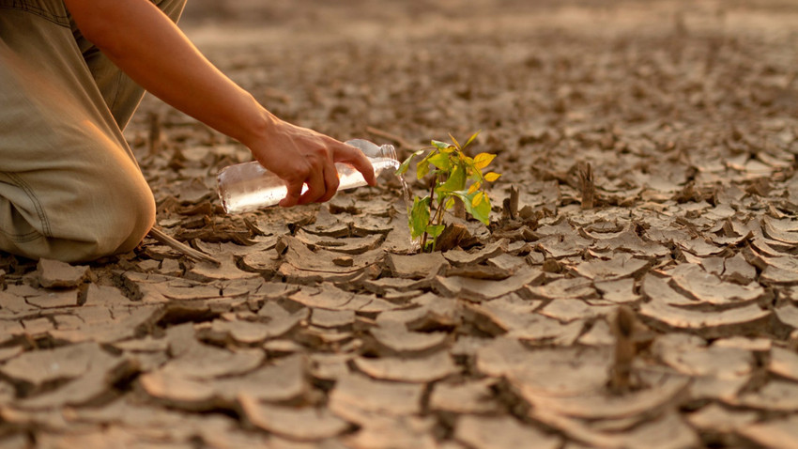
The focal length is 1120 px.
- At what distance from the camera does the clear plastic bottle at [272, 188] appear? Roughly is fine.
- 139 cm.
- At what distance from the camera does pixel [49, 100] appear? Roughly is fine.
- 124 cm.
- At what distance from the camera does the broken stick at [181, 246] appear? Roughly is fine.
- 128 cm.
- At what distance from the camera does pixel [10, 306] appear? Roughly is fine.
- 114 cm.
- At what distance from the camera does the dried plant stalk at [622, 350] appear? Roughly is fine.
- 97 cm.
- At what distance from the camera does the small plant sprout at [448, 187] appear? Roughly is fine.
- 124 cm.
